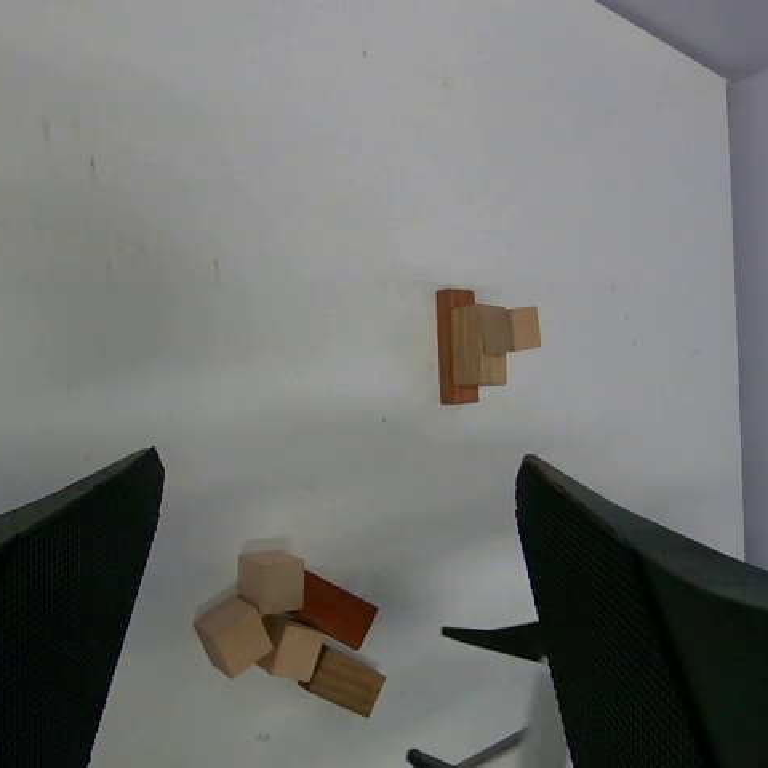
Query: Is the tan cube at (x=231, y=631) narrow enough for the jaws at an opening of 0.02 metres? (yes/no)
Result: No
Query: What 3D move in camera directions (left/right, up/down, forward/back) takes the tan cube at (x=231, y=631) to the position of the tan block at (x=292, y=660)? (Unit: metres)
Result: 0.032 metres to the right, 0.026 metres down, 0.022 metres forward
